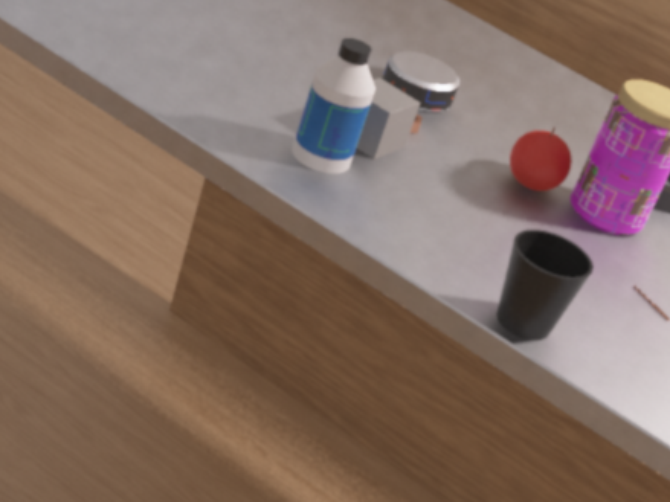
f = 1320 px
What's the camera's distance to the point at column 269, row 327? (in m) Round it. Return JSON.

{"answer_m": 2.3}

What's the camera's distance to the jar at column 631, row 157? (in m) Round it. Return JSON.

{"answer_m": 1.3}

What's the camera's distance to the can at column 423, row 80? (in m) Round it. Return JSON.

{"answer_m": 1.5}

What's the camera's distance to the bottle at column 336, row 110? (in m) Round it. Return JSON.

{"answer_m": 1.3}

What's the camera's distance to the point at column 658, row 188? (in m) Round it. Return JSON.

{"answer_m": 1.3}

